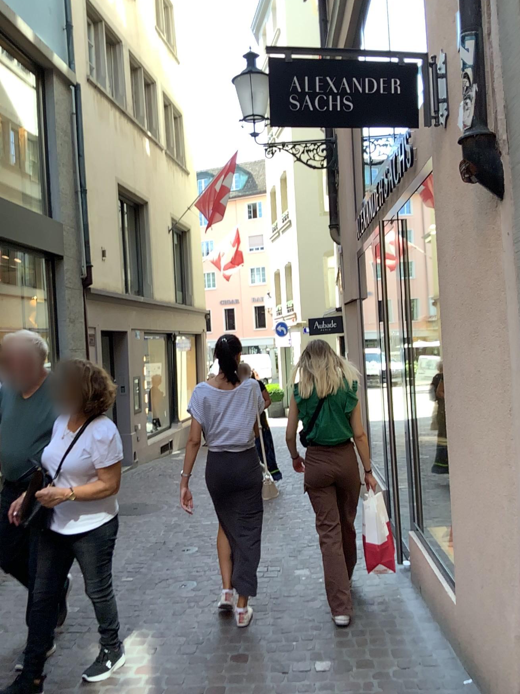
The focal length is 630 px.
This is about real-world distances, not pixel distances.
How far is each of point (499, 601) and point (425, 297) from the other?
7.63ft

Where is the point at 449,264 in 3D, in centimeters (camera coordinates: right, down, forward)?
(87, -38, 289)

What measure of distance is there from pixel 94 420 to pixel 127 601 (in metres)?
1.77

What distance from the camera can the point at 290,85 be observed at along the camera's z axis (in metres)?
2.68

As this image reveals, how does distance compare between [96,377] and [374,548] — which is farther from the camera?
[374,548]

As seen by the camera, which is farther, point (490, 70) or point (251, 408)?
point (251, 408)

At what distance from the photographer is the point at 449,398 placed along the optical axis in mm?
3027

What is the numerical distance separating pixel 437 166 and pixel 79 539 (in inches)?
97.8

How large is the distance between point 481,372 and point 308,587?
230 cm

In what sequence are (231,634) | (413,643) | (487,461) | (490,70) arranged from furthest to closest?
(231,634)
(413,643)
(487,461)
(490,70)

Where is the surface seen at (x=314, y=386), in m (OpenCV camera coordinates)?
(0.32, 0.24, 3.75)

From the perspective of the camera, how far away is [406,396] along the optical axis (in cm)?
448

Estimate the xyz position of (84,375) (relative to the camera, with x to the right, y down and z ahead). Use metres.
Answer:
(-0.83, 0.13, 3.01)

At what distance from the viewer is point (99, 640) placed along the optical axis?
3.36 meters

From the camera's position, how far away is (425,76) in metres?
2.80

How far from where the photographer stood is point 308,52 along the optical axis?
105 inches

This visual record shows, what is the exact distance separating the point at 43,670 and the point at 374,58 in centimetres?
328

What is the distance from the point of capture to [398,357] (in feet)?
14.8

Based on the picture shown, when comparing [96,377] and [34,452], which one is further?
[34,452]

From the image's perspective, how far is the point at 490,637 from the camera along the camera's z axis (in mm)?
2535

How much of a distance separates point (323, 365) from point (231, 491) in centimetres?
92

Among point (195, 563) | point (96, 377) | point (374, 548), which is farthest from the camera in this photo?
point (195, 563)

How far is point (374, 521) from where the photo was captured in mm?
3746
